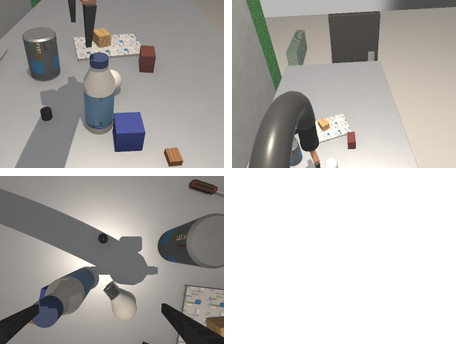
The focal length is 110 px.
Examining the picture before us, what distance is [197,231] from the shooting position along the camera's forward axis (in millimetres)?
147

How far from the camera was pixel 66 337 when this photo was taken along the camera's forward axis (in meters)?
0.280

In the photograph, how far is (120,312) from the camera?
21.8 cm

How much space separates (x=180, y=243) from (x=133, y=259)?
0.110 metres

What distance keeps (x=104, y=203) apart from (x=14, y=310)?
341 millimetres

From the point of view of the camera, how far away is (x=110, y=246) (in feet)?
0.856

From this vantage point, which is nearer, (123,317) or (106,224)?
(123,317)

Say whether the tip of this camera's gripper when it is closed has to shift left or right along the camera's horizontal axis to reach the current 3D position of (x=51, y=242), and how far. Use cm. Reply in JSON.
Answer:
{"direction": "left", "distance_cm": 13.3}

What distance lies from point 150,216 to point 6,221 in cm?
33.5

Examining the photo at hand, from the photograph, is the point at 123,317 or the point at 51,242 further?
the point at 51,242

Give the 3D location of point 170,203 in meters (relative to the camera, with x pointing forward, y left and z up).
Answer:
(0.251, -0.131, 0.127)

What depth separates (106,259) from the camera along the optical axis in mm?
263

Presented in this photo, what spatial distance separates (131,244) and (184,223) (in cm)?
12.8

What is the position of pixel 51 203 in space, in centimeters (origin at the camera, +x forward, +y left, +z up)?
(25.8, 14.0, 13.0)

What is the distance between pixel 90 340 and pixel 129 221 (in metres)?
0.304

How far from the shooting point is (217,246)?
148 millimetres

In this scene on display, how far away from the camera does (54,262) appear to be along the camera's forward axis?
26.7 centimetres

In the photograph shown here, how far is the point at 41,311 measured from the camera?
0.117 m

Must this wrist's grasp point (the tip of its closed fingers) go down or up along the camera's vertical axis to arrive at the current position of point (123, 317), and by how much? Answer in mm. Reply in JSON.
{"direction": "down", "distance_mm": 69}

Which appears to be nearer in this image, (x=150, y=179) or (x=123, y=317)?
(x=123, y=317)

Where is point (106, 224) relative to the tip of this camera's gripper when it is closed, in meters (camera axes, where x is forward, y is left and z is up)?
(0.158, 0.003, 0.125)

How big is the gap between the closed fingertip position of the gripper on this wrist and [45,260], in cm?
22.9

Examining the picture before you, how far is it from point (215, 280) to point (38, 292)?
1.381ft

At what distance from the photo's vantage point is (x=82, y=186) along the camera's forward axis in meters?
0.253

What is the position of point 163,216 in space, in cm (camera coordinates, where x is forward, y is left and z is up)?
(25.3, -11.6, 9.8)
